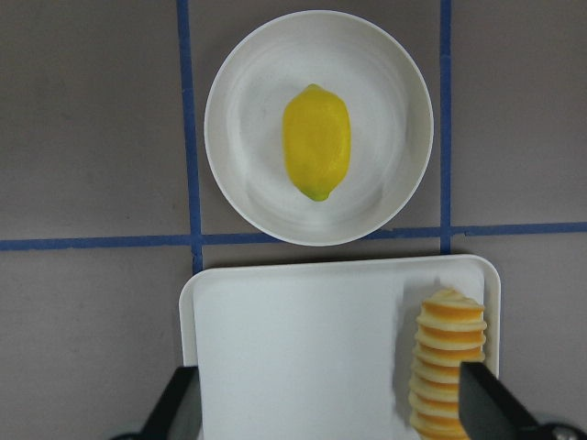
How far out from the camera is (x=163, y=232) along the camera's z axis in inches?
15.65

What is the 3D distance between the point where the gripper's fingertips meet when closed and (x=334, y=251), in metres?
0.250

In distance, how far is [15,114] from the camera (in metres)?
0.377

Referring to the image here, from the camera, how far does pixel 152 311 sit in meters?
0.407

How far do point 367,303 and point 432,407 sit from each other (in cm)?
11.0

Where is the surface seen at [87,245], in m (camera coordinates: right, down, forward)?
(-0.193, 0.023, 0.395)

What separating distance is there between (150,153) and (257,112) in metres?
0.104

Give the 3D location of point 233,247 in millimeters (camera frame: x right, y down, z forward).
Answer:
(-59, 26, 403)

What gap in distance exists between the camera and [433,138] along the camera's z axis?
397 mm

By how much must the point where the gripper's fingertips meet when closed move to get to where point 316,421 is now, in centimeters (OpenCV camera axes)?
(1.0, 14.4, 26.6)

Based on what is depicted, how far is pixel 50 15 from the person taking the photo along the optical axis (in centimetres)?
36.8

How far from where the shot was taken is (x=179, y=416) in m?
0.121

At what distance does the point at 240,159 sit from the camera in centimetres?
38.6

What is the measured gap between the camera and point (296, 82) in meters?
0.382

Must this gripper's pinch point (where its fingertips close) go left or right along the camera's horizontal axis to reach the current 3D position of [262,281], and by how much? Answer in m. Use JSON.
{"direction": "left", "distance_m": 0.043}

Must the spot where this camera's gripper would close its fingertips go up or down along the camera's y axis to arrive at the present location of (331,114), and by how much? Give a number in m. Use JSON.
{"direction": "up", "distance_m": 0.140}

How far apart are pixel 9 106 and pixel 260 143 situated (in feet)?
0.737

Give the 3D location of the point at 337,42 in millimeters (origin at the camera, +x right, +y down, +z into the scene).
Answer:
(36, -156, 374)

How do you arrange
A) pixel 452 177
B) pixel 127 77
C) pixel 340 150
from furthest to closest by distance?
1. pixel 452 177
2. pixel 127 77
3. pixel 340 150

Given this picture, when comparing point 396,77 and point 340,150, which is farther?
point 396,77

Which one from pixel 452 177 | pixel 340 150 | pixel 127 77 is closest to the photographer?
pixel 340 150

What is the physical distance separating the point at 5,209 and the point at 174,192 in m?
0.155

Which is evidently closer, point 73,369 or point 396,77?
point 396,77

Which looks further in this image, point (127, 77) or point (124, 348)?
point (124, 348)

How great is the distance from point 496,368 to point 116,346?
1.225 feet

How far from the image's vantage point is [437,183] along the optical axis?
0.403 meters

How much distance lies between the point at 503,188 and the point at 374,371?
0.218 m
